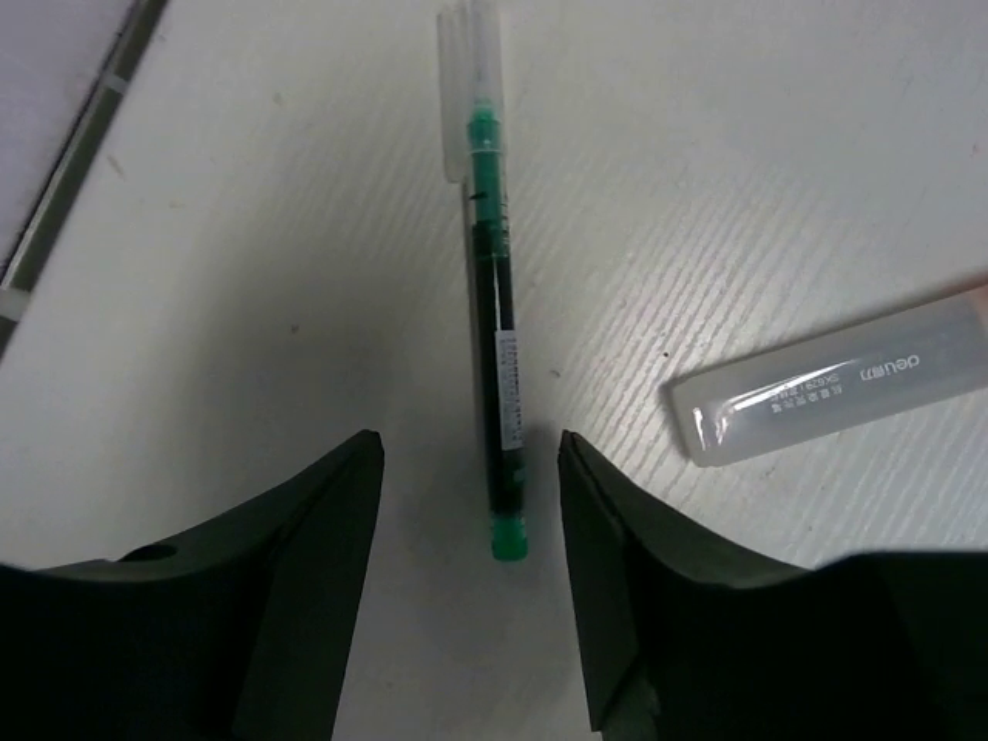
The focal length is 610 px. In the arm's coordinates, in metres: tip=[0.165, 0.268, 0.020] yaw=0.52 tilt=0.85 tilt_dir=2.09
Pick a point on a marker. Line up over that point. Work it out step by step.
Marker: at (485, 162)
Spot straight below the gripper: (470, 441)
Error right in the picture ≈ 0.004 m
Error up in the picture ≈ 0.071 m
Picture right, in the arm's axes = (cos(yaw), sin(yaw)) = (cos(0.52), sin(0.52)) = (0.868, 0.497)
Picture up, in the arm's axes = (-sin(yaw), cos(yaw)) = (-0.497, 0.868)
Move = error right × picture right + error up × picture up = 0.004 × (0.868, 0.497) + 0.071 × (-0.497, 0.868) = (-0.032, 0.064) m
Goal = tip + move = (0.165, 0.268) + (-0.032, 0.064) = (0.133, 0.332) m
Length of the move = √((-0.032)² + 0.064²) = 0.072 m
Already lined up (within 0.02 m)? 0.072 ≥ 0.02, so no
